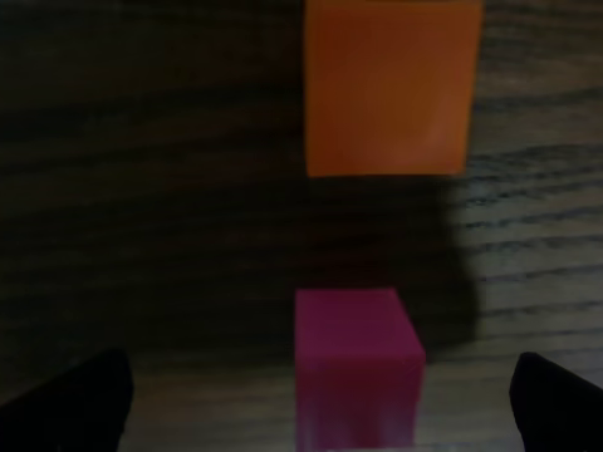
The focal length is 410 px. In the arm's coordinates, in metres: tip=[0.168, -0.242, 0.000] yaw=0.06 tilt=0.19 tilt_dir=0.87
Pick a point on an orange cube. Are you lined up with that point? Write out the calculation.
Orange cube: pixel (391, 86)
Going straight down, the gripper lands at: (317, 377)
Error right in the picture ≈ 0.010 m
Error up in the picture ≈ 0.066 m
Picture right, in the arm's axes = (cos(yaw), sin(yaw)) = (cos(0.06), sin(0.06)) = (0.998, 0.060)
Picture up, in the arm's axes = (-sin(yaw), cos(yaw)) = (-0.060, 0.998)
Move = error right · picture right + error up · picture up = 0.010 · (0.998, 0.060) + 0.066 · (-0.060, 0.998) = (0.006, 0.066) m
Goal = tip + move = (0.168, -0.242) + (0.006, 0.066) = (0.174, -0.176) m
Length of the move = √(0.006² + 0.066²) = 0.066 m
Lined up (within 0.02 m)? 0.066 ≥ 0.02, so no
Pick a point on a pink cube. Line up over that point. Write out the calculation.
Pink cube: pixel (356, 358)
Going straight down, the gripper lands at: (317, 377)
Error right in the picture ≈ 0.006 m
Error up in the picture ≈ 0.017 m
Picture right, in the arm's axes = (cos(yaw), sin(yaw)) = (cos(0.06), sin(0.06)) = (0.998, 0.060)
Picture up, in the arm's axes = (-sin(yaw), cos(yaw)) = (-0.060, 0.998)
Move = error right · picture right + error up · picture up = 0.006 · (0.998, 0.060) + 0.017 · (-0.060, 0.998) = (0.005, 0.017) m
Goal = tip + move = (0.168, -0.242) + (0.005, 0.017) = (0.173, -0.225) m
Length of the move = √(0.005² + 0.017²) = 0.018 m
Already lined up (within 0.02 m)? 0.018 < 0.02, so yes
